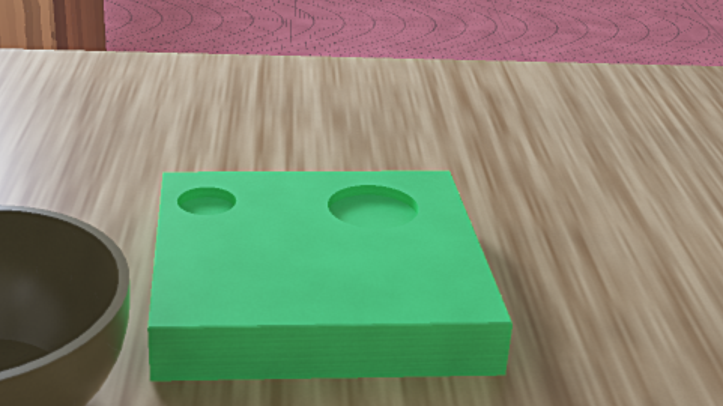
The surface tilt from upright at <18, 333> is 49°.
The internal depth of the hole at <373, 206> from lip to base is 0.4cm.
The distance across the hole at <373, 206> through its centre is 3.3cm.
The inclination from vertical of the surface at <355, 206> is 90°.
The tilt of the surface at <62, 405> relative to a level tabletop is 73°.
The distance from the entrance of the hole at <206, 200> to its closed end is 0.4cm.
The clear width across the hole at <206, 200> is 2.2cm.
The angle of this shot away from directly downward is 62°.
